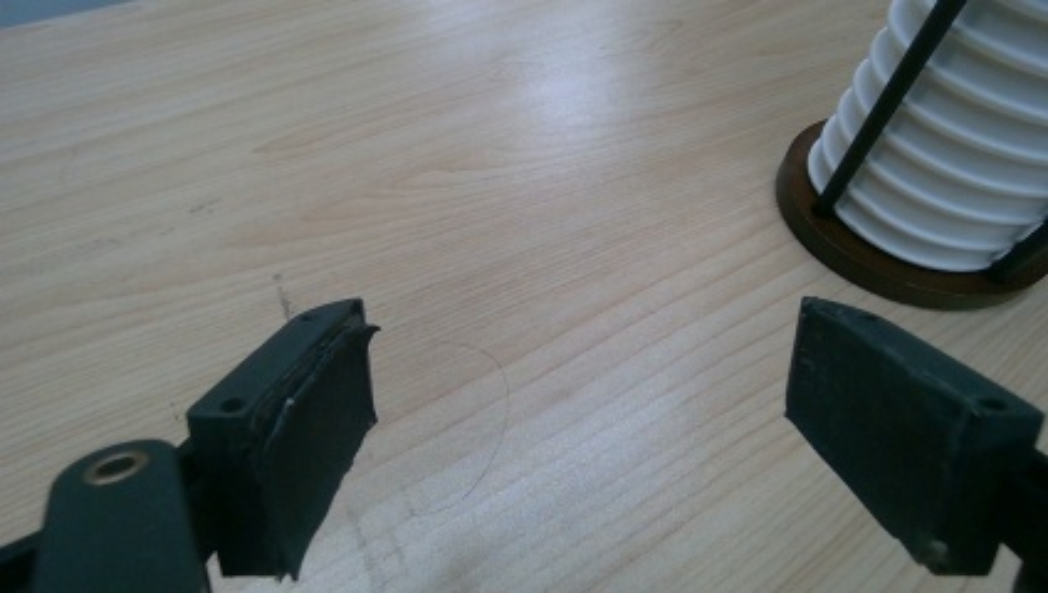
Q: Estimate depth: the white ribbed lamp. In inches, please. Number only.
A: 7.1
